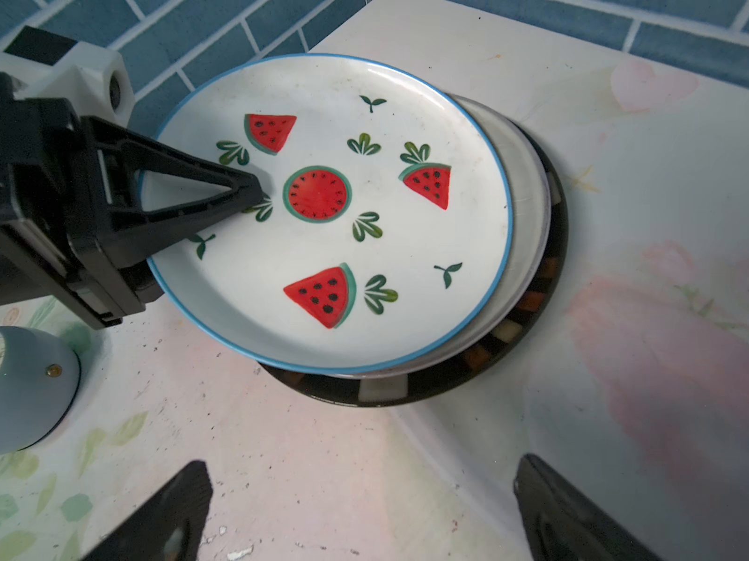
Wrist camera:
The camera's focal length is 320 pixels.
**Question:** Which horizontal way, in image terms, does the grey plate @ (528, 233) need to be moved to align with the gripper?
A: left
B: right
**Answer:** A

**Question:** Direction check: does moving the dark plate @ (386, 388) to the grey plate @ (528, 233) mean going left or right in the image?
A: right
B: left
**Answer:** A

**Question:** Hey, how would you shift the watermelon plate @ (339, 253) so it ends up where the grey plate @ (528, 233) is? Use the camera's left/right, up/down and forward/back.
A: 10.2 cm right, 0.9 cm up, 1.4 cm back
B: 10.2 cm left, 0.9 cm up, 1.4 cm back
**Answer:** A

